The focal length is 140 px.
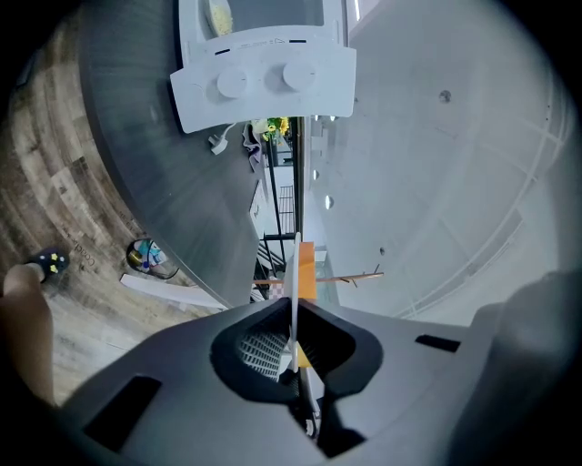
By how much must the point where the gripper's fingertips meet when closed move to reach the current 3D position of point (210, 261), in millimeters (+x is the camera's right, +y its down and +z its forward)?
(-173, 6, 148)

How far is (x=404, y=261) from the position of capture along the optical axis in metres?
2.682

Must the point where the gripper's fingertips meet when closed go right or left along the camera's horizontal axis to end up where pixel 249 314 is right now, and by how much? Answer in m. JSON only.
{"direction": "left", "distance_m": 0.033}

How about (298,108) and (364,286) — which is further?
(364,286)

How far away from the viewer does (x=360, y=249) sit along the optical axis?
4423mm

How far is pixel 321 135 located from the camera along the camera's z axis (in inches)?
198.03

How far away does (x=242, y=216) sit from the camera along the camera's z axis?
457mm

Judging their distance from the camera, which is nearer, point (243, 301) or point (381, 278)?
point (243, 301)

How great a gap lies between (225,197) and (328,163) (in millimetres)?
6032

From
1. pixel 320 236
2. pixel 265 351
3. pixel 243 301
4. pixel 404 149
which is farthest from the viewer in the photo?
pixel 320 236

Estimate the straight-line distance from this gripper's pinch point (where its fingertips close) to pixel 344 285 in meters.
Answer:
4.333

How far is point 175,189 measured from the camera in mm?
164

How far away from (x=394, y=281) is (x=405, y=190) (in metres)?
2.272

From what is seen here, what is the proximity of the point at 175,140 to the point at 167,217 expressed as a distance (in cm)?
11.7

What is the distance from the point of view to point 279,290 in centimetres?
189.0

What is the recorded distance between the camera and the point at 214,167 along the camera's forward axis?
0.267m

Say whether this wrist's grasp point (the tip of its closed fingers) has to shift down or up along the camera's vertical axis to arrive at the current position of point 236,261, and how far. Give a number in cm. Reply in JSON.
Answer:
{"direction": "down", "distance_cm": 3.3}

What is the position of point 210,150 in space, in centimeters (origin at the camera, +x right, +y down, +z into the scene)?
(-17.3, -17.8, 24.6)

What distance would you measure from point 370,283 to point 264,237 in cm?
385.7

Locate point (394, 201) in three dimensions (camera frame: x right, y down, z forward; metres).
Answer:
(2.503, -0.765, 2.834)

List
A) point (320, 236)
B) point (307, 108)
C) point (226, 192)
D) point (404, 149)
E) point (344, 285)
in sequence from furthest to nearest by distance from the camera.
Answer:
point (320, 236), point (344, 285), point (404, 149), point (226, 192), point (307, 108)

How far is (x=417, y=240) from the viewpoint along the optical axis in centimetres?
227.5

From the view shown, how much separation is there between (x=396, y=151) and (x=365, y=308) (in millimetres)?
4069

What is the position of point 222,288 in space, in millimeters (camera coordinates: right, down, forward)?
(-163, 134, 296)

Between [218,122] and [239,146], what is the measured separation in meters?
0.323

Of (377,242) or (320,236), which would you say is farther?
(320,236)

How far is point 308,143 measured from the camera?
219.08 inches
